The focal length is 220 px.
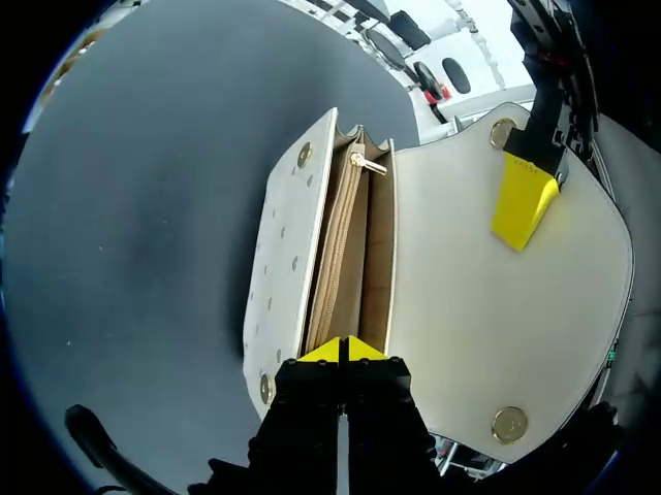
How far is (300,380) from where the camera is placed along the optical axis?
0.212 feet

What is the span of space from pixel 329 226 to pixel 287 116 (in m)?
0.210

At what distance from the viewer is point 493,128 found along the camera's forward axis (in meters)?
0.084

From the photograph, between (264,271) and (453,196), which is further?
(264,271)

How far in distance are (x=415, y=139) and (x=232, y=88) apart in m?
0.423

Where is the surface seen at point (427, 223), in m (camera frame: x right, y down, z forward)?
(0.053, -0.020, 0.129)

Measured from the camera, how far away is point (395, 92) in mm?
418

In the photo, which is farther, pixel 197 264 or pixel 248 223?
pixel 248 223

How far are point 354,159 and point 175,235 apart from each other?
0.523ft

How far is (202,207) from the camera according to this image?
0.543 feet

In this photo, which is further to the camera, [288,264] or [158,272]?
[158,272]

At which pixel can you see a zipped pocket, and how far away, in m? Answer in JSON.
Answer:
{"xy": [333, 249], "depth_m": 0.105}

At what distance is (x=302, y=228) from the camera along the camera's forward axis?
0.108m

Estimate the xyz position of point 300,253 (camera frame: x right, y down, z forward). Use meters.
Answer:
(-0.021, -0.001, 0.104)

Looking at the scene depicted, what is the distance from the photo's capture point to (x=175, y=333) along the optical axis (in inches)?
5.55

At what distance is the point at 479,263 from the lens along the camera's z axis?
97 mm

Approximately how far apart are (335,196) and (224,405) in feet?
0.739

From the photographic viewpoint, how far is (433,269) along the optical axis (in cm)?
12.2
